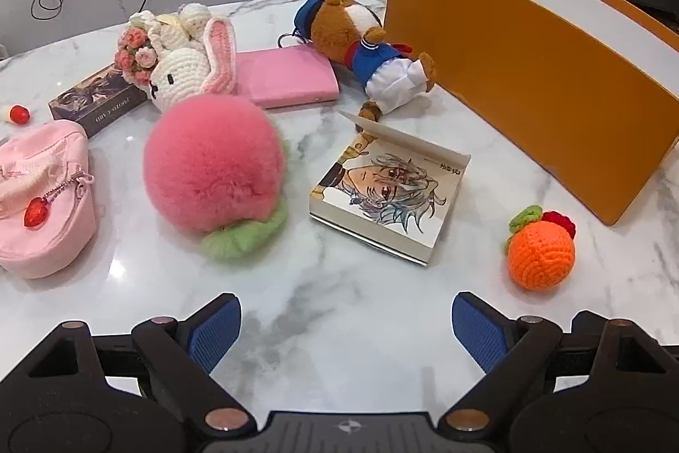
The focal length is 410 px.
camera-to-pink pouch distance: 20.3 centimetres
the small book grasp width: 8.1 centimetres
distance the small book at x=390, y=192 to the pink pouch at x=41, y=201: 22.2 centimetres
